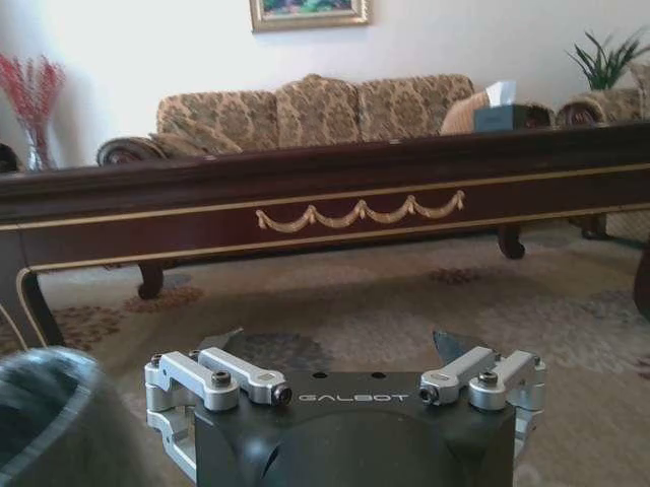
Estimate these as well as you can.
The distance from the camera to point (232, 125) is 2.45 m.
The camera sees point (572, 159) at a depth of 0.87 m.
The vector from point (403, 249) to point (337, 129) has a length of 0.96 m.
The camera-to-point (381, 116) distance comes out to 2.49 m.
